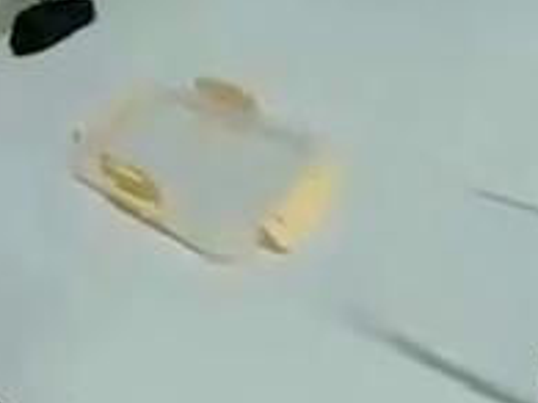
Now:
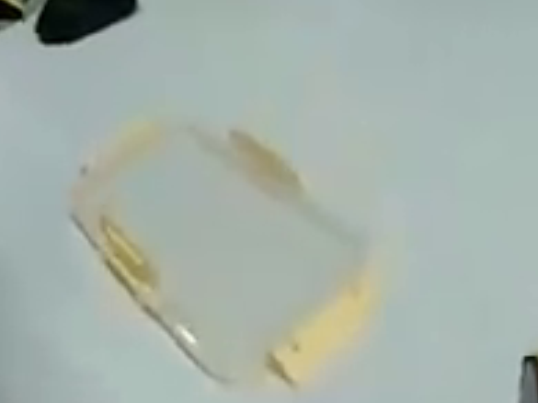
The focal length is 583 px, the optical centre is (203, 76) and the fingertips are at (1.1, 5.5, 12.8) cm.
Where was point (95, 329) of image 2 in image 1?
[108, 247]
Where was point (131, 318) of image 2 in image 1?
[135, 231]
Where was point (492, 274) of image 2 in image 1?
[435, 149]
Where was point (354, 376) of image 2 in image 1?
[334, 238]
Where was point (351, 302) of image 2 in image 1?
[317, 184]
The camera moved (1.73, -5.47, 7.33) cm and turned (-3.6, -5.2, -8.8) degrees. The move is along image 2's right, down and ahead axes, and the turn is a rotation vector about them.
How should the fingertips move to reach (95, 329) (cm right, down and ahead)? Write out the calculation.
Same point in image 1: (108, 247)
Lens distortion: too large to triangulate
Depth by eye: about 27.5 cm
Right of the camera: about -5.5 cm
Down from the camera: about 13.0 cm
From the fingertips = (right, down, depth) - fingertips = (-5.5, 13.0, 27.5) - (1.1, 5.5, 12.8) = (-6.6, 7.5, 14.7) cm
If I closed now, would that point be between the fingertips? no
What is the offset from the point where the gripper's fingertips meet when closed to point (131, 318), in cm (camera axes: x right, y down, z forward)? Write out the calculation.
Same point in image 1: (135, 231)
Lens distortion: too large to triangulate
Depth by eye: about 27.8 cm
Right of the camera: about -3.7 cm
Down from the camera: about 12.4 cm
From the fingertips = (right, down, depth) - fingertips = (-3.7, 12.4, 27.8) - (1.1, 5.5, 12.8) = (-4.8, 6.9, 15.0) cm
If I closed now, would that point be between the fingertips? no
